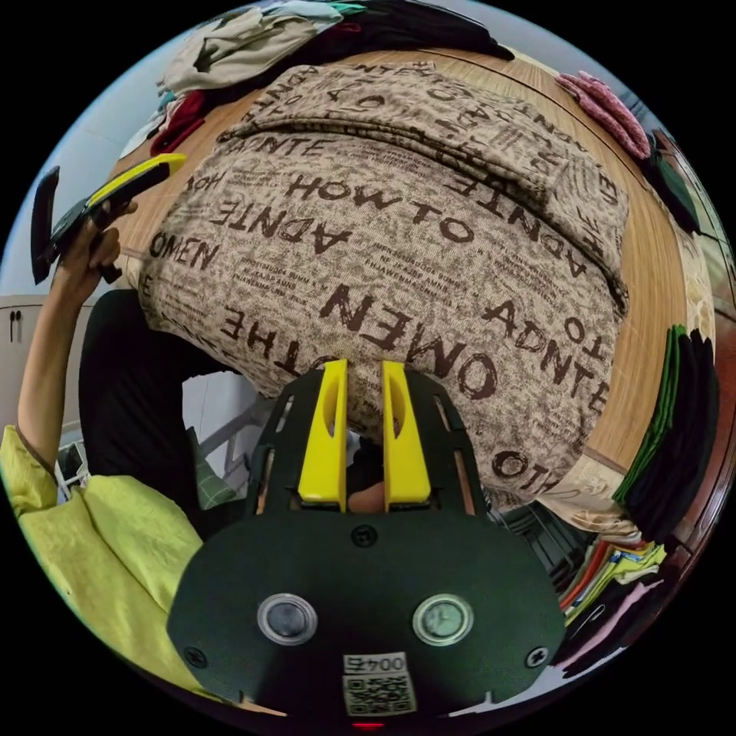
The camera sees the spot at pixel (457, 264) at a depth of 17.0 centimetres.
The camera is separated from the spot at pixel (446, 192) by 16.3 centimetres.
The depth at the spot at pixel (530, 328) is 16.6 centimetres.
The distance from the camera to the spot at pixel (496, 385) comes out to 17.4 centimetres.
